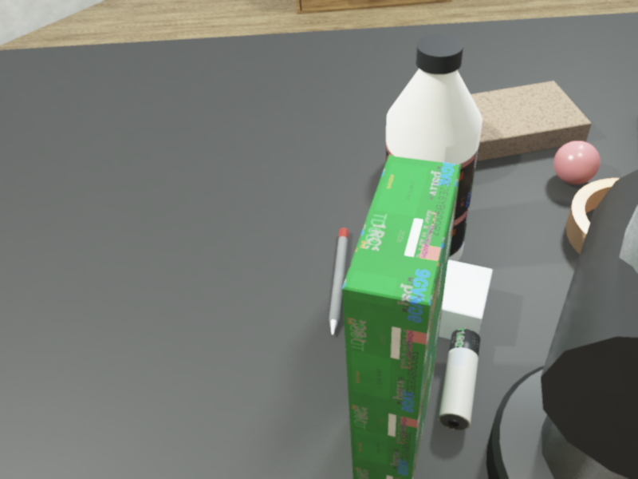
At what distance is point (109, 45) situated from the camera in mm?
832

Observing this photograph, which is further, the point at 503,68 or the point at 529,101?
the point at 503,68

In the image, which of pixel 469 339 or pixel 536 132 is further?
pixel 536 132

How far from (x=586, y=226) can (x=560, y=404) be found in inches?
11.14

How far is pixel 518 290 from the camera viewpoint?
1.607ft

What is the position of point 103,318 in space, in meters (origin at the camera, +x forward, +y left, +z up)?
(0.497, 0.176, -0.065)

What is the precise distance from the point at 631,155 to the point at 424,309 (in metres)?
0.45

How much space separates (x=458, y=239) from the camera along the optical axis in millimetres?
491

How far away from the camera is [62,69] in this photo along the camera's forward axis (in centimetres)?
79.2

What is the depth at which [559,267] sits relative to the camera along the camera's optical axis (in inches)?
19.85

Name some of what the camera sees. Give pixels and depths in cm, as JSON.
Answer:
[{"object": "pen", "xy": [338, 279], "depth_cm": 49.9}, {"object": "battery", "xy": [459, 380], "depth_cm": 41.2}, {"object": "box", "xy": [397, 313], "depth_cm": 25.4}]

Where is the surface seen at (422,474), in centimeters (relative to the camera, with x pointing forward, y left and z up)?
(39.0, -6.6, -15.1)

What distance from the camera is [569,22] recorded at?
2.602 ft

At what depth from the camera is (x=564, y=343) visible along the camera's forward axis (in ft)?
0.79

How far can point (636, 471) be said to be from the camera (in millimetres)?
263

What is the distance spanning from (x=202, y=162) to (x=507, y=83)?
0.36 meters

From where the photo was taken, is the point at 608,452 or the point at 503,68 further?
the point at 503,68

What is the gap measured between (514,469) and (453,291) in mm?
135
